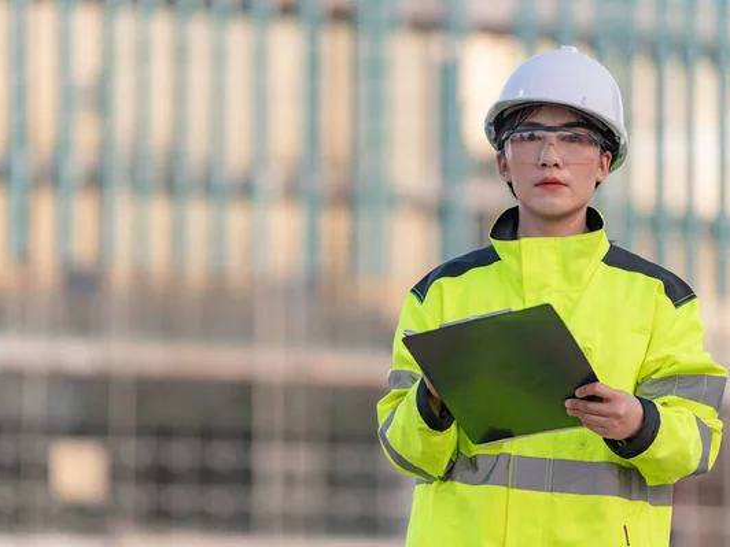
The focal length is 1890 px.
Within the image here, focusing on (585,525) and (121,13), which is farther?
(121,13)

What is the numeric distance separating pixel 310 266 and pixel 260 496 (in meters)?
2.53

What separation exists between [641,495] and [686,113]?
1926 cm

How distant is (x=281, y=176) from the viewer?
816 inches

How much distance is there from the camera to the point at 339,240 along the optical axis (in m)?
20.9

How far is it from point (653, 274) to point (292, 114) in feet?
56.4

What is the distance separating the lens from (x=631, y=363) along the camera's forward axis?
133 inches

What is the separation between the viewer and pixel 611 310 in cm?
341

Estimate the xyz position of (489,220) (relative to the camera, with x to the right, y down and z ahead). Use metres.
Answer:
(1.39, -0.60, 21.14)

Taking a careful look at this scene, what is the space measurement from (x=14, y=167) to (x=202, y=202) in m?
2.10

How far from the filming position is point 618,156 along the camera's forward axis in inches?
144

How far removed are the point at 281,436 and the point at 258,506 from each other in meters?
0.79

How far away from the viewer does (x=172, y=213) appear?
20.8 metres

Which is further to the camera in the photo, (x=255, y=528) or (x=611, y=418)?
(x=255, y=528)

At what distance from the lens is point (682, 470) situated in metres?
3.31

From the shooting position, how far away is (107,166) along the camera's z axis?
20324mm

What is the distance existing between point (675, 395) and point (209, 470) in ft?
56.5

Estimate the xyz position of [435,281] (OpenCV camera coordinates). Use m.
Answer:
(0.13, 0.02, 3.55)

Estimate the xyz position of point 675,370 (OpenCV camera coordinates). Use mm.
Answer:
(555, 174, 3380)

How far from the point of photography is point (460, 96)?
20.8m

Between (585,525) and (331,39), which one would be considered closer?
(585,525)
